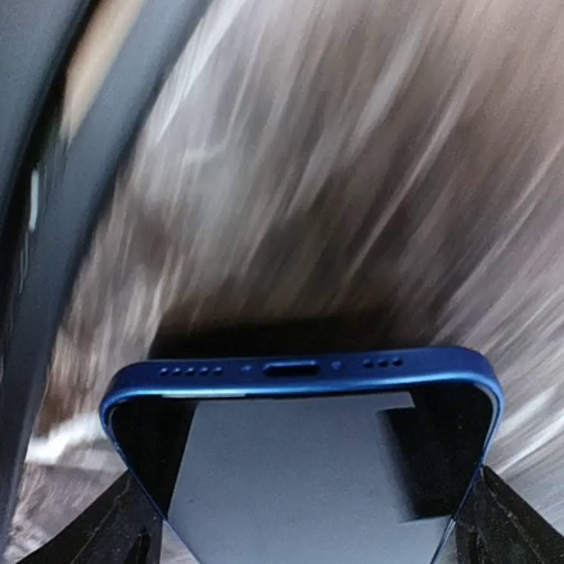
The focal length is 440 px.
- the phone range from camera: 7.7 cm
- lateral and vertical TCP move to the phone: 0.3 cm to the right and 2.1 cm up
